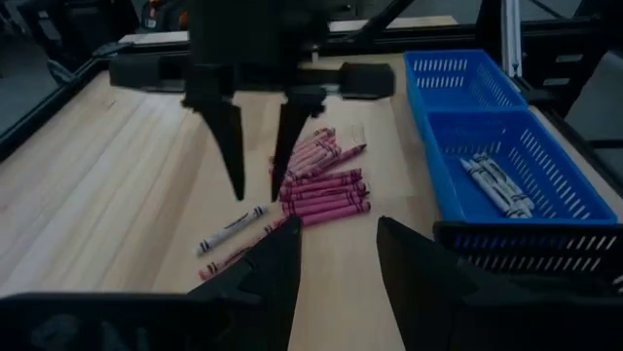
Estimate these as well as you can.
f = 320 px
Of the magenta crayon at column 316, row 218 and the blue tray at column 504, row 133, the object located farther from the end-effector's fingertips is the blue tray.
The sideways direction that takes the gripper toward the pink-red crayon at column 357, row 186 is right.
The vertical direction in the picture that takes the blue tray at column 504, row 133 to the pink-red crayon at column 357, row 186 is down.
